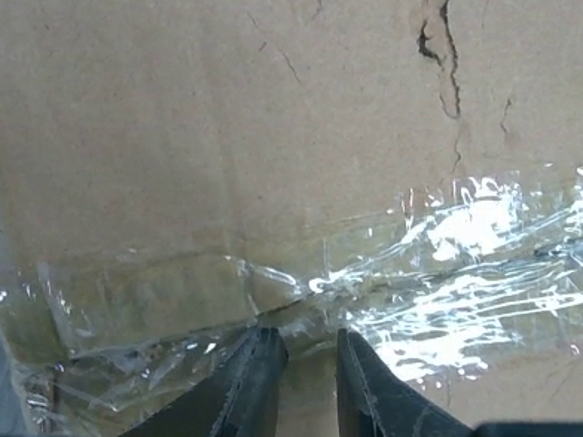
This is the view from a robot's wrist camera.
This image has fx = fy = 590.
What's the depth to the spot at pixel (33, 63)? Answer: ~12.1 cm
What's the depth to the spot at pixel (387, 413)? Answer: ~8.7 cm
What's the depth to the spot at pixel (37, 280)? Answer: ~12.9 cm
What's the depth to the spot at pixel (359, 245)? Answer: ~14.0 cm
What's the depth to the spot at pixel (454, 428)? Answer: ~8.1 cm
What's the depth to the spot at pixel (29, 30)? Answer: ~12.0 cm
